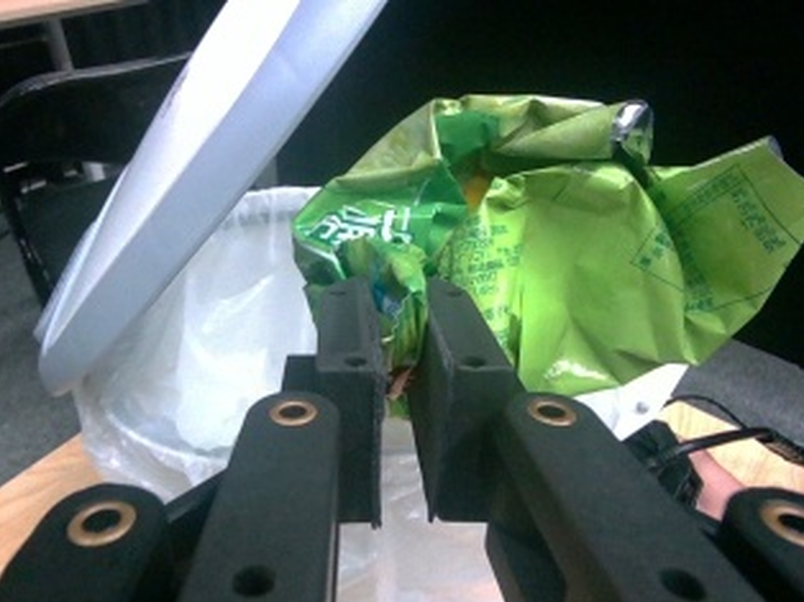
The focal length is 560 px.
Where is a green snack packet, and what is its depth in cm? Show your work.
Location: (618, 257)
Endpoints: (295, 227), (786, 261)
Span in pixels = sqrt((786 - 295)^2 + (261 - 227)^2) = 492 px
Physical span ≈ 10.1 cm
Depth = focal length * physical span / span in pixels = 560 * 10.1 / 492 = 11.5 cm
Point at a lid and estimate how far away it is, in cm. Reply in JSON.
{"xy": [275, 44], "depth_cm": 10.0}
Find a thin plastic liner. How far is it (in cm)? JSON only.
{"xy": [172, 388], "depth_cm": 25.2}
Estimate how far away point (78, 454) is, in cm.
46.0
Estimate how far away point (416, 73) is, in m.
1.460
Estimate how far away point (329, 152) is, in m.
1.772
